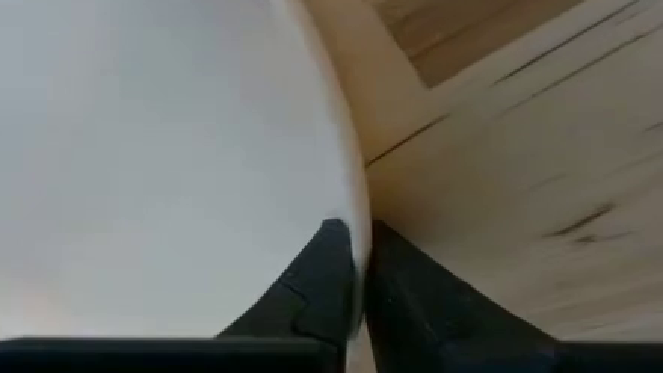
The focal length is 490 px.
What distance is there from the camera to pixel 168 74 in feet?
0.339

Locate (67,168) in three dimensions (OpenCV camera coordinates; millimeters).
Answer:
(-73, -5, 133)

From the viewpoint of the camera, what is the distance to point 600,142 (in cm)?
8.5

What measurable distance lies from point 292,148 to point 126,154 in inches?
1.93

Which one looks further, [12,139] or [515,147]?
[12,139]

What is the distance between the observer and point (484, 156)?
9.2cm

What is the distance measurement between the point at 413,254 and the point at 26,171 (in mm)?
117

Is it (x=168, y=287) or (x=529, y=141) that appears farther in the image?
(x=168, y=287)

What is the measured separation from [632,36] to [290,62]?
0.183 feet

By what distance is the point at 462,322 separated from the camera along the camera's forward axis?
65mm

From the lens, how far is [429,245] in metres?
0.106

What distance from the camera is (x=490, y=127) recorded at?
0.089 meters

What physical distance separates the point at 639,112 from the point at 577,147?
1.1cm

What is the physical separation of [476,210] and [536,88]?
2.7 centimetres

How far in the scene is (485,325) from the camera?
64 millimetres

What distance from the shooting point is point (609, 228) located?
0.303ft

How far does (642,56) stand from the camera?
76 millimetres

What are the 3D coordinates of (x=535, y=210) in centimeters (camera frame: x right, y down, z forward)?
(3.9, 0.5, 9.5)

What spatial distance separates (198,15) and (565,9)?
6.5 centimetres

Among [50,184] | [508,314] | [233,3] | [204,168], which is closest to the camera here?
[508,314]

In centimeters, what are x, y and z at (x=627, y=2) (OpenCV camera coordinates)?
(4.4, -2.8, 7.3)

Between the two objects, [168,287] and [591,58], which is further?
[168,287]

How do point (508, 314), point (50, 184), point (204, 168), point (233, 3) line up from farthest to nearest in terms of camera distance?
1. point (50, 184)
2. point (204, 168)
3. point (233, 3)
4. point (508, 314)
